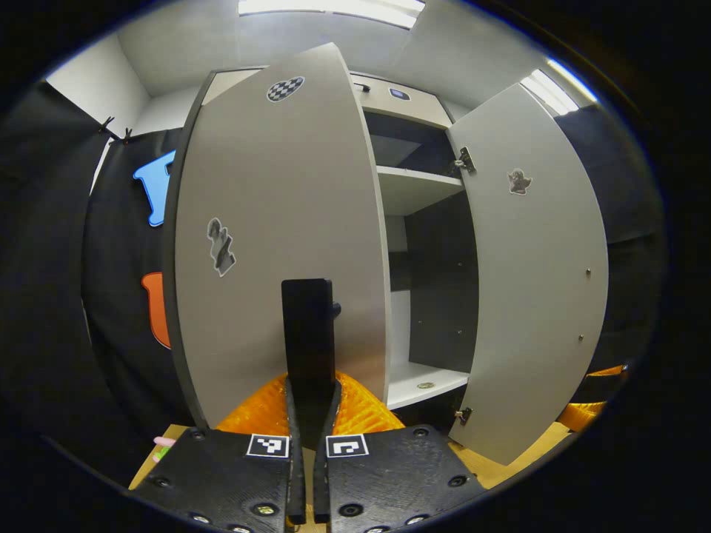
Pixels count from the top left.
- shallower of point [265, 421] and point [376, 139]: Point [265, 421]
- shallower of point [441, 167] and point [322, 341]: Point [322, 341]
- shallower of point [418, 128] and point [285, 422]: Point [285, 422]
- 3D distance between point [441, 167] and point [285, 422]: 52.1 centimetres
